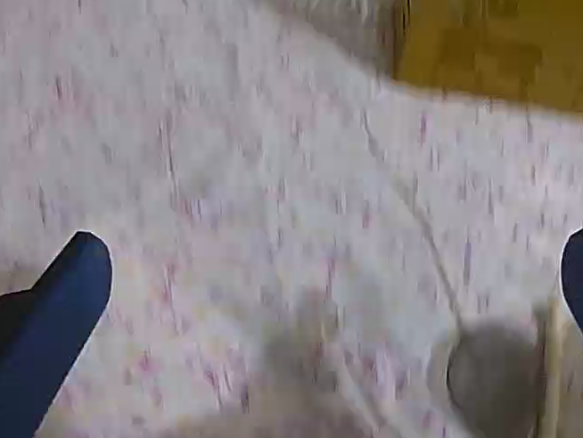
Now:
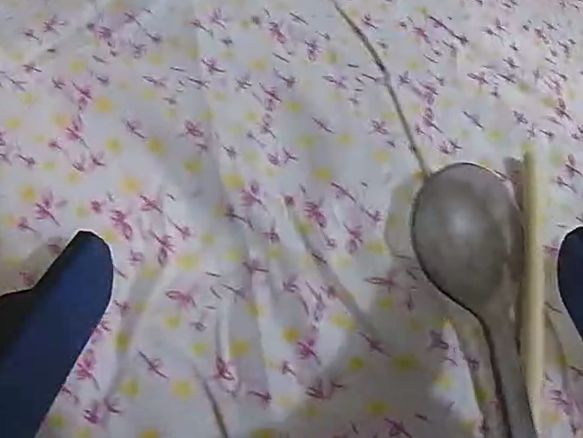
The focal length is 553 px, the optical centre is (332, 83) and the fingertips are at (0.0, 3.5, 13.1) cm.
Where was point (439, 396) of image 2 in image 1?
out of view
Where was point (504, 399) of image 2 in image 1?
out of view
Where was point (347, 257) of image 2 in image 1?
[394, 401]
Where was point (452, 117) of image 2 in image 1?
[487, 269]
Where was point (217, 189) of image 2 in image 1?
[289, 350]
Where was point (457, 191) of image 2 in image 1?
[486, 345]
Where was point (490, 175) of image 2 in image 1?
[518, 324]
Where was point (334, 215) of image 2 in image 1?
[384, 367]
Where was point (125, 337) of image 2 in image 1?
out of view
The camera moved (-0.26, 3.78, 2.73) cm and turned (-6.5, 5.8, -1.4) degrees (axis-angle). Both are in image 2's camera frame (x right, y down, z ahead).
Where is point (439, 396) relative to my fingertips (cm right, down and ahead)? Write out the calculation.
Match in image 1: out of view, so can't triangulate
Depth by eye ≈ 11.7 cm
Right of the camera ≈ 2.6 cm
Down from the camera ≈ 7.6 cm
From the fingertips = (right, down, depth) − fingertips = (2.6, 7.6, 11.7) − (0.0, 3.5, 13.1) = (2.6, 4.1, -1.4) cm
If I closed now, would that point be between the fingertips? no
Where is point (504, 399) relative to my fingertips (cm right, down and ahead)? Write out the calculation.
Match in image 1: out of view, so can't triangulate
Depth by eye ≈ 11.7 cm
Right of the camera ≈ 4.3 cm
Down from the camera ≈ 7.9 cm
From the fingertips = (right, down, depth) − fingertips = (4.3, 7.9, 11.7) − (0.0, 3.5, 13.1) = (4.3, 4.4, -1.4) cm
If I closed now, would that point be between the fingertips? no
